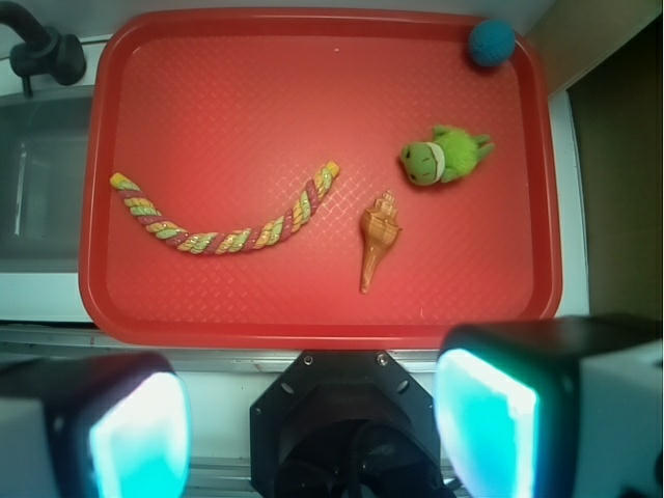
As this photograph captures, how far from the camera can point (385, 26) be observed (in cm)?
30.9

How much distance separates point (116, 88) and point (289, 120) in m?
0.17

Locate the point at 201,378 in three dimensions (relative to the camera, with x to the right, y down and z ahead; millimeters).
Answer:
(-96, 105, 287)

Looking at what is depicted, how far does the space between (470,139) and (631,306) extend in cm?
20.3

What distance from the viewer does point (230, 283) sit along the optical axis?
29.1 centimetres

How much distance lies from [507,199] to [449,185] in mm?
56

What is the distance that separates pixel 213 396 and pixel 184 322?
0.223ft

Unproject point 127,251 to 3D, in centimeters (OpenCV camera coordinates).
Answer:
(-16.3, -0.2, 29.2)

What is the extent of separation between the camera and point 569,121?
0.33 metres

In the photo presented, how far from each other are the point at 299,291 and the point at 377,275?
0.07 m

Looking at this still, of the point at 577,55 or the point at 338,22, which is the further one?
the point at 338,22

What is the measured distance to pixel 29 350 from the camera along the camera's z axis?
290 mm

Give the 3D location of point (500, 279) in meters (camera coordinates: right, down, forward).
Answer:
(0.164, 0.023, 0.298)

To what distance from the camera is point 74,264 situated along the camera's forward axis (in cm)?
29.8

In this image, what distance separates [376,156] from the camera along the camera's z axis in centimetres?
30.4

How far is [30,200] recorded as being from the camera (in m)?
0.30

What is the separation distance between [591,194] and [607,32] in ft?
0.49

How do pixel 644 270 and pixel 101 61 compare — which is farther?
pixel 101 61

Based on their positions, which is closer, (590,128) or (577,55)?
(577,55)

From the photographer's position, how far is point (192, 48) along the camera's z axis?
0.31 metres

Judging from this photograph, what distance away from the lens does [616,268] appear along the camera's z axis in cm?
28.6
